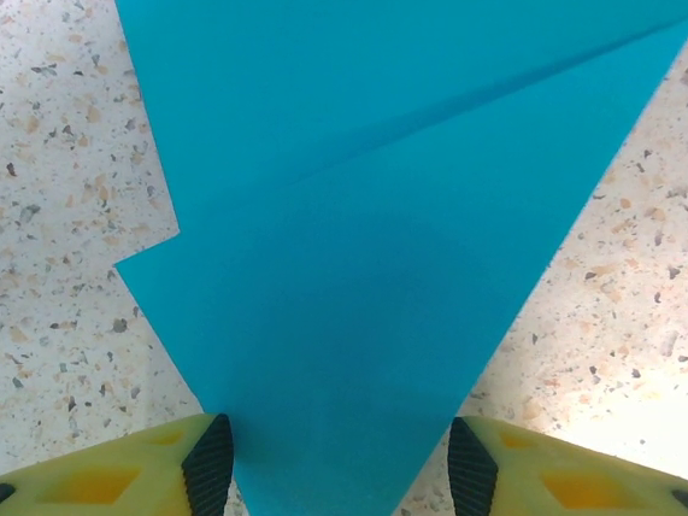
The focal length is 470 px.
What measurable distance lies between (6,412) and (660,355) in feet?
0.498

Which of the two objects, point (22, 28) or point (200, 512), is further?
point (22, 28)

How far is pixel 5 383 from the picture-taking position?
113 millimetres

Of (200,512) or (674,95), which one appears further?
(674,95)

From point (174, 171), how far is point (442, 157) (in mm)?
62

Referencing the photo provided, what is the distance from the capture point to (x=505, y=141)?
0.100m

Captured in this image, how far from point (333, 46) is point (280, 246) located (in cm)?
4.7

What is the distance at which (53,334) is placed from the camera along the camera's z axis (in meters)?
0.112

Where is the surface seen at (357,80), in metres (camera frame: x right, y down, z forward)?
(0.003, -0.039, 0.105)

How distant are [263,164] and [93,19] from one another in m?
0.057

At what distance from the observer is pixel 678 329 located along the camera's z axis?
9.8cm

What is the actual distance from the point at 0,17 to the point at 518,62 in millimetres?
126

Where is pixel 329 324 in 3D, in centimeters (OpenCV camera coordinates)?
(-0.3, 1.5, 10.4)

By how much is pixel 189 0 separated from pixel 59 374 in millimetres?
95

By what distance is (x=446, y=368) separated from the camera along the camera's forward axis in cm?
10.1

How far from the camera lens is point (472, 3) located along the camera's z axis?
0.334 ft

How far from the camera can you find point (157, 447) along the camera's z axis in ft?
0.242

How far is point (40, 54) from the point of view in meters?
0.115

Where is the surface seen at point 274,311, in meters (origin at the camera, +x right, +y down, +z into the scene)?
(-0.016, 0.012, 0.105)

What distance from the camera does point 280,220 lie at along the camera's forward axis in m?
0.106
